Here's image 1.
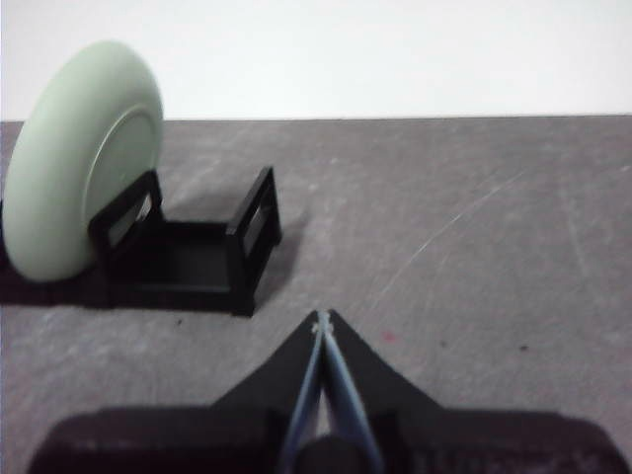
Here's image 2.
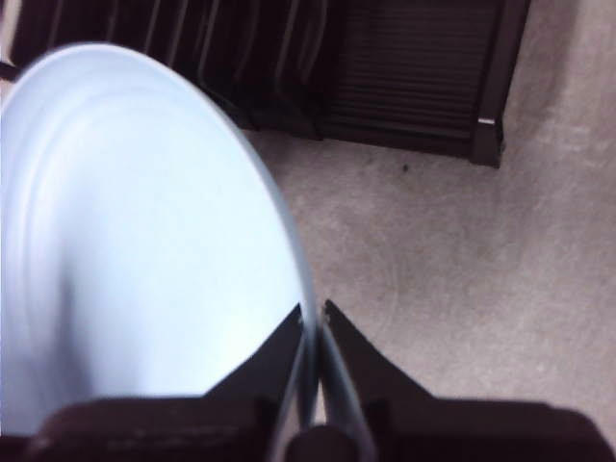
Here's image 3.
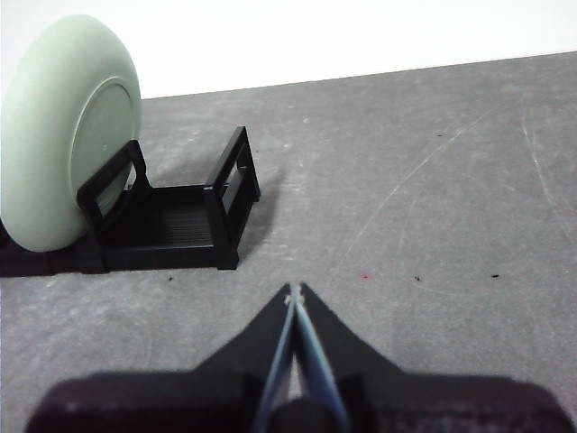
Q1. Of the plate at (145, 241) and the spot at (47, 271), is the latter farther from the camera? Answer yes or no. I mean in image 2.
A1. Yes

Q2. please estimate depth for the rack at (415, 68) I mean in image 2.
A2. I'd estimate 283 millimetres.

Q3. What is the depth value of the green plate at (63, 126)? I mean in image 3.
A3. Approximately 282 millimetres.

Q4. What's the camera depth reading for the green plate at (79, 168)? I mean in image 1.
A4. It's roughly 293 millimetres from the lens.

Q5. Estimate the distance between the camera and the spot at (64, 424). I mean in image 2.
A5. The camera is 54 millimetres from the spot at (64, 424).

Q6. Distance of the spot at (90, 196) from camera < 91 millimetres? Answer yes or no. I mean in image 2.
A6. No

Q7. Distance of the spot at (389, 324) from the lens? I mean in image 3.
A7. 270 millimetres, roughly.

